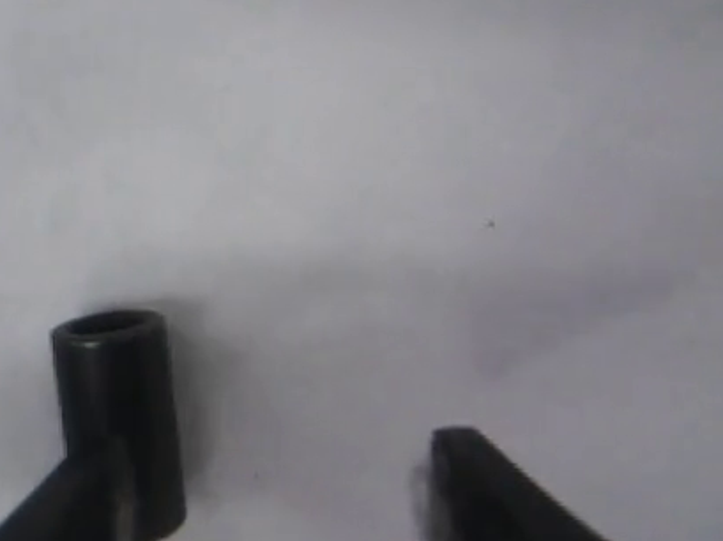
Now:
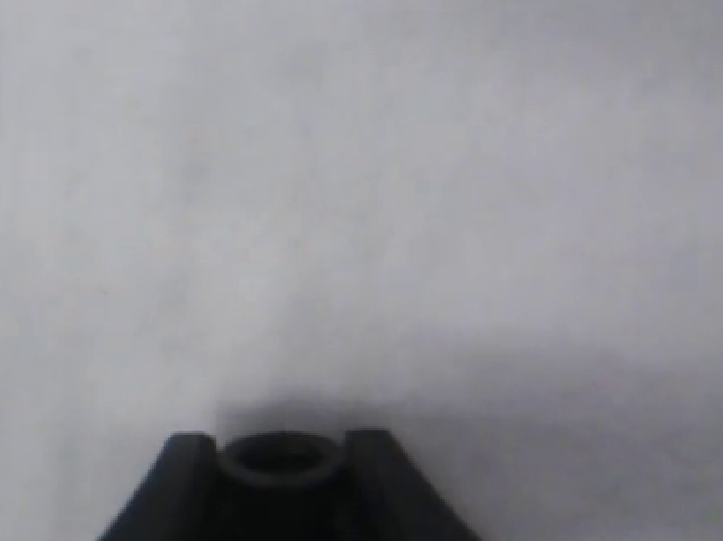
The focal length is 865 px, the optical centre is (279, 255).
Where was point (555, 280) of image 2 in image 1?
[111, 135]
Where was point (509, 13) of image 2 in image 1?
out of view
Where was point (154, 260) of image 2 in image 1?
out of view
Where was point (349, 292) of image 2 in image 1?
out of view
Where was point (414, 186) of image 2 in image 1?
out of view
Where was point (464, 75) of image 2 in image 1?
out of view
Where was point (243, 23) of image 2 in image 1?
out of view
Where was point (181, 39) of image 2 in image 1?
out of view
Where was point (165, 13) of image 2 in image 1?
out of view
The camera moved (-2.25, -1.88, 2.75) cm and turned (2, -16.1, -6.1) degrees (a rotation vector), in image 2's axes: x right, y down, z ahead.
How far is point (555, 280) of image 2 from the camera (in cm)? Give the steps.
Same point in image 1: (111, 135)
Lens distortion: small
Corrected for the turn = (111, 135) rotated by (-2, 16.1, 6.1) degrees = (368, 163)
Disparity in x = 368 - 555 = -187 px
Pixels from centre = 368 - 279 = 89 px
Depth = (focal length · move right - pixels from centre · move ahead) / disparity = (865 · (-2.25) - 89 · 2.75) / (-187) = (-1946.25 - 244.75) / (-187) = -2191 / (-187) = 11.7 cm
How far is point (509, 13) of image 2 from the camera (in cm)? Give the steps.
Same point in image 1: out of view, so can't triangulate
Depth ≈ 11.5 cm
